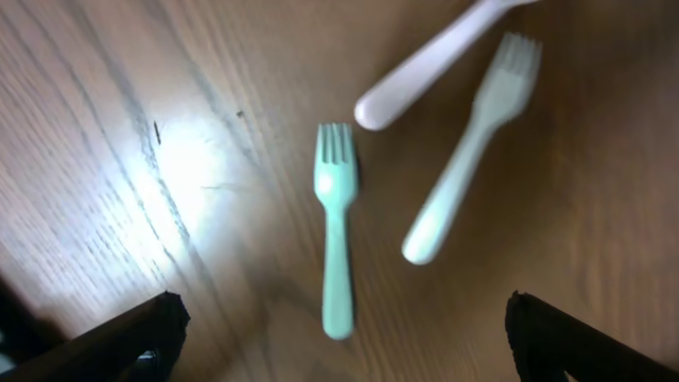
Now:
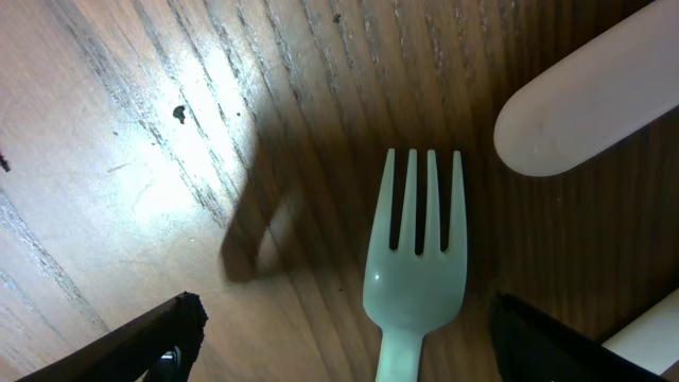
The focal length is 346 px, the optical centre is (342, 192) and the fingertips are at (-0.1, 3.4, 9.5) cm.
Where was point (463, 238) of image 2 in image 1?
[351, 156]
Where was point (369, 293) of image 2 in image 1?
[317, 185]
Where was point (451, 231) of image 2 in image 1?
[346, 154]
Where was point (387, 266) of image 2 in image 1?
[323, 171]
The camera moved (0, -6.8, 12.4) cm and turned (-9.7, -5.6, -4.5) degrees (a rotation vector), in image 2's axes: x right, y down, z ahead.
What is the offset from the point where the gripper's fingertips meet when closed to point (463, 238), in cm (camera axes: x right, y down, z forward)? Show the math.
Same point in image 1: (351, 156)
Lens distortion: small
With the camera's turn undone = (351, 156) rotated by (9.7, 5.6, 4.5) degrees = (391, 97)
Parallax in y = 97 − 238 = -141 px
Pixels from centre = 97 − 192 = -95 px
Depth = (focal length × move down − pixels from centre × move ahead) / parallax = (346 × (-6.8) − (-95) × 12.4) / (-141) = (-2352.8 − (-1178)) / (-141) = -1174.8 / (-141) = 8.3 cm
Right of the camera = (x − centre x) × depth / focal length = (463 − 342) × 8.3 / 346 = 2.9 cm
Down from the camera = (y − centre y) × depth / focal length = (238 − 192) × 8.3 / 346 = 1.1 cm
From the fingertips = (right, down, depth) − fingertips = (2.9, 1.1, 8.3) − (-0.1, 3.4, 9.5) = (3.0, -2.3, -1.2) cm
Between the fingers? no
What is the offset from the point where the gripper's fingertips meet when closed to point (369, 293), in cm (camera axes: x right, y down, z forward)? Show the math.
Same point in image 1: (317, 185)
Lens distortion: small
With the camera's turn undone = (317, 185) rotated by (9.7, 5.6, 4.5) degrees = (354, 125)
Parallax in y = 125 − 293 = -168 px
Pixels from centre = 125 − 192 = -67 px
Depth = (focal length × move down − pixels from centre × move ahead) / parallax = (346 × (-6.8) − (-67) × 12.4) / (-168) = (-2352.8 − (-830.8)) / (-168) = -1522 / (-168) = 9.1 cm
Right of the camera = (x − centre x) × depth / focal length = (369 − 342) × 9.1 / 346 = 0.7 cm
Down from the camera = (y − centre y) × depth / focal length = (293 − 192) × 9.1 / 346 = 2.7 cm
From the fingertips = (right, down, depth) − fingertips = (0.7, 2.7, 9.1) − (-0.1, 3.4, 9.5) = (0.8, -0.7, -0.4) cm
Between the fingers? yes
